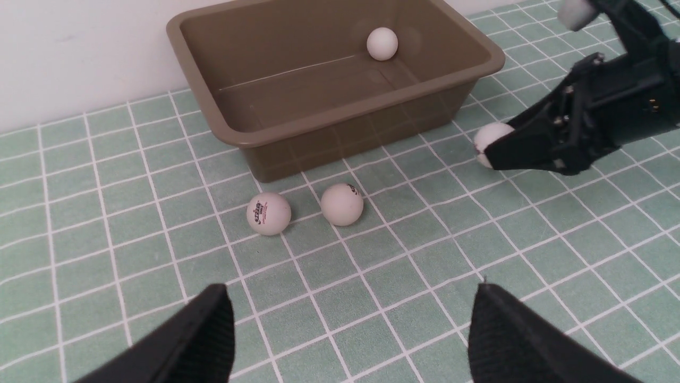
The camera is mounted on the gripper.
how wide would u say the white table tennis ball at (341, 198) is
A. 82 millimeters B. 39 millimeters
B
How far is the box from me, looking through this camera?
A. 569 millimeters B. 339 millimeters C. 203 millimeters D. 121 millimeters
A
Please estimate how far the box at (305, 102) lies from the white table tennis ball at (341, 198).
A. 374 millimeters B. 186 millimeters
B
